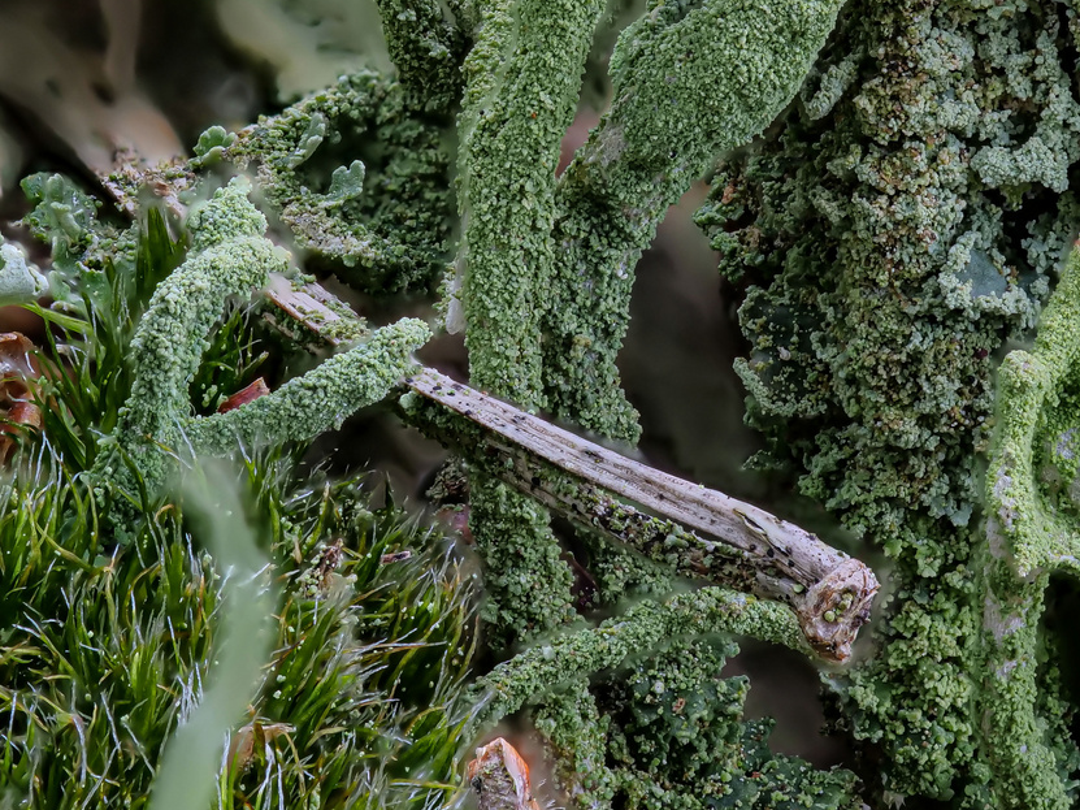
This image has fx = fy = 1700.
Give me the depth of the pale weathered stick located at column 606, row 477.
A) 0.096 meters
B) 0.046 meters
B)
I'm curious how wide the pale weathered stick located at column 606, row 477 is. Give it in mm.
2 millimeters.
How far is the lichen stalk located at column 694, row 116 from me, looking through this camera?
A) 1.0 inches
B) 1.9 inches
B)
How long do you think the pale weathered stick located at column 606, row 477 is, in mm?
23 millimeters.
